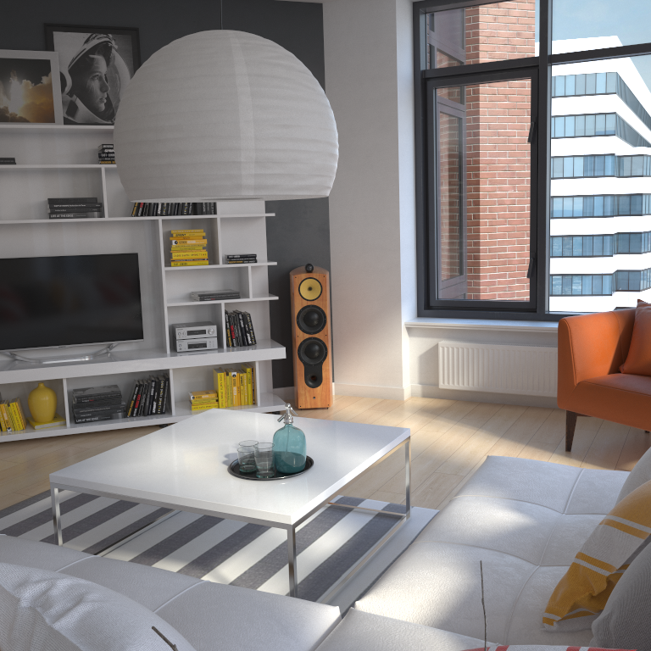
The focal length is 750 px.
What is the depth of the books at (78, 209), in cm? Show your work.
Edge pixels: (48, 208), (103, 207)
Real size ≈ 37.2 cm
Size in pixels = √((103 - 48)² + (208 - 207)²) = 55 px
Depth = focal length × real size / size in pixels = 750 × 37.2 / 55 = 507.3 cm
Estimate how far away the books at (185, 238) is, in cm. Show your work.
Edge pixels: (170, 238), (204, 238)
Real size ≈ 24.4 cm
Size in pixels = 204 - 170 = 34 px
Depth = focal length × real size / size in pixels = 750 × 24.4 / 34 = 538.2 cm
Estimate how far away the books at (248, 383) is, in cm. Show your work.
Edge pixels: (247, 367), (251, 405)
Real size ≈ 28.1 cm
Size in pixels = √((251 - 247)² + (405 - 367)²) = 38 px
Depth = focal length × real size / size in pixels = 750 × 28.1 / 38 = 554.6 cm
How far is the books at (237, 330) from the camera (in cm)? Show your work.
Edge pixels: (234, 310), (240, 346)
Real size ≈ 27.1 cm
Size in pixels = √((240 - 234)² + (346 - 310)²) = 36 px
Depth = focal length × real size / size in pixels = 750 × 27.1 / 36 = 564.6 cm
